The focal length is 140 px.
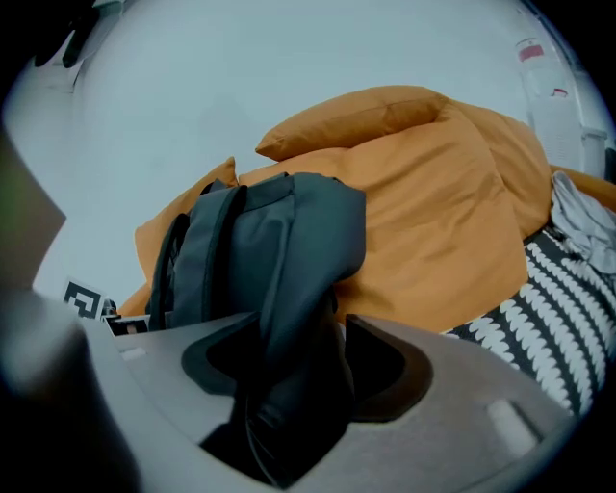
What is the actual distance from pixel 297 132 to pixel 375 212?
0.188 m

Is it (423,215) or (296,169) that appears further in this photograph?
(296,169)

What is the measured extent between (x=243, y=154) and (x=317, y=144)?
0.883 ft

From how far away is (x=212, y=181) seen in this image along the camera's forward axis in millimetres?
247

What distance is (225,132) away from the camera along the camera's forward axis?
0.339 meters

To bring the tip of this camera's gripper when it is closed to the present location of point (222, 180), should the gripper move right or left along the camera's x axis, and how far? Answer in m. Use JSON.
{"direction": "left", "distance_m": 0.164}

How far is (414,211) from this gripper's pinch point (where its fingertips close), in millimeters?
172

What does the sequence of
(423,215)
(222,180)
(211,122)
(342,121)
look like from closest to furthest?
(423,215), (342,121), (222,180), (211,122)

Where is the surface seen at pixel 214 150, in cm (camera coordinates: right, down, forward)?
(-29.7, -29.7, 36.5)

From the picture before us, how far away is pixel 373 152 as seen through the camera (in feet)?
0.597

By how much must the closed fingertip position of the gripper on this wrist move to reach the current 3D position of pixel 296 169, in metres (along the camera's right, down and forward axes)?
(-0.012, -0.180, 0.124)

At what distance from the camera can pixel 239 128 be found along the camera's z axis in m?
0.334

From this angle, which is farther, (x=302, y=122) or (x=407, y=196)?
(x=302, y=122)

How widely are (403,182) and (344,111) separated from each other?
16.4 cm

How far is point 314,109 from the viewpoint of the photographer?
0.213 m

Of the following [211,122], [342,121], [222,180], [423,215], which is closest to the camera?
[423,215]

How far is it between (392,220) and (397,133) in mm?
180

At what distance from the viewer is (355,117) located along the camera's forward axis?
7.63 inches

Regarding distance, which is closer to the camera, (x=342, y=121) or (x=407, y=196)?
(x=407, y=196)

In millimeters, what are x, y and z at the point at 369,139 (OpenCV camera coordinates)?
(109, -189, 216)

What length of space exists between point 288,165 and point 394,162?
17.2 cm

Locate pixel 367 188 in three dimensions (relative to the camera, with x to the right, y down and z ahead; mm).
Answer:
(75, -71, 170)

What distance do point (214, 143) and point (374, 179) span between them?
483mm

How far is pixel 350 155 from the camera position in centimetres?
19.4

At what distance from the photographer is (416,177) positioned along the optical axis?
0.494ft

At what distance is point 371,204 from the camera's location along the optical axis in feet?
0.566
